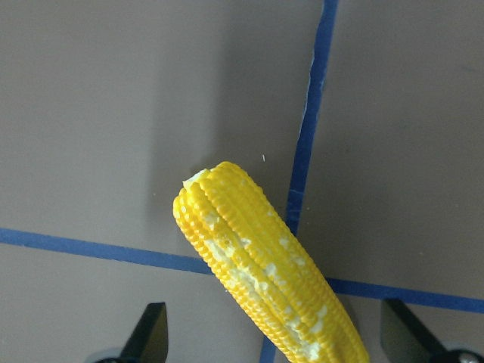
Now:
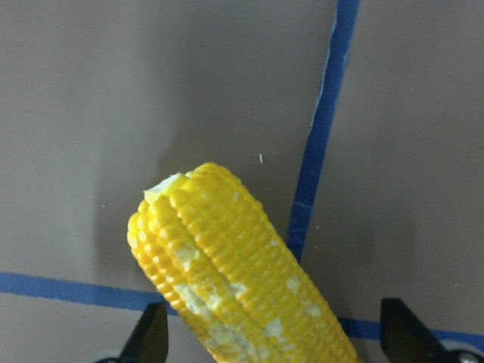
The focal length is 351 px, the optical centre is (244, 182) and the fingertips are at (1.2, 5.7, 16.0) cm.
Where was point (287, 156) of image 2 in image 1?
[283, 156]
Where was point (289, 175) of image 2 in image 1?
[285, 169]
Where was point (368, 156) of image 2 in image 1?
[344, 154]
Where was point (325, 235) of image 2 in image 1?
[314, 214]
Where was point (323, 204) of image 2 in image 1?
[311, 191]
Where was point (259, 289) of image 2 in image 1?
[259, 242]
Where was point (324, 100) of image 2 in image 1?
[308, 114]
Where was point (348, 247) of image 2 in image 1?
[332, 223]
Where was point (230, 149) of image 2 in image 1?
[241, 151]
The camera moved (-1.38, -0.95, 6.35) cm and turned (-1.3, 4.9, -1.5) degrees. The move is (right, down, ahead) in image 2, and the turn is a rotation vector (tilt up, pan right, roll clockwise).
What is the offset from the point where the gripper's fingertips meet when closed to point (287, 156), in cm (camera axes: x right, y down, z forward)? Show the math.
Same point in image 1: (283, 156)
Lens distortion: small
Without the rotation = (283, 156) rotated by (1.3, -4.9, 1.5) degrees = (254, 149)
Parallax in x = 254 - 287 = -33 px
Pixels from centre = 254 - 244 = 10 px
Depth = (focal length × move right - pixels from centre × move ahead) / parallax = (351 × (-1.38) - 10 × 6.35) / (-33) = (-484.38 - 63.5) / (-33) = -547.88 / (-33) = 16.6 cm
Right of the camera = (x - centre x) × depth / focal length = (287 - 244) × 16.6 / 351 = 2.0 cm
Down from the camera = (y - centre y) × depth / focal length = (156 - 182) × 16.6 / 351 = -1.2 cm
From the fingertips = (right, down, depth) - fingertips = (2.0, -1.2, 16.6) - (1.2, 5.7, 16.0) = (0.8, -6.9, 0.6) cm
Would closing now pinch that exact spot? no
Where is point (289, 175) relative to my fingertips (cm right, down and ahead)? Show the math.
Same point in image 1: (285, 169)
Lens distortion: small
Without the rotation = (285, 169) rotated by (1.3, -4.9, 1.5) degrees = (255, 162)
Parallax in x = 255 - 289 = -34 px
Pixels from centre = 255 - 244 = 11 px
Depth = (focal length × move right - pixels from centre × move ahead) / parallax = (351 × (-1.38) - 11 × 6.35) / (-34) = (-484.38 - 69.85) / (-34) = -554.23 / (-34) = 16.3 cm
Right of the camera = (x - centre x) × depth / focal length = (289 - 244) × 16.3 / 351 = 2.1 cm
Down from the camera = (y - centre y) × depth / focal length = (175 - 182) × 16.3 / 351 = -0.3 cm
From the fingertips = (right, down, depth) - fingertips = (2.1, -0.3, 16.3) - (1.2, 5.7, 16.0) = (0.9, -6.0, 0.3) cm
Would closing now pinch that exact spot? no
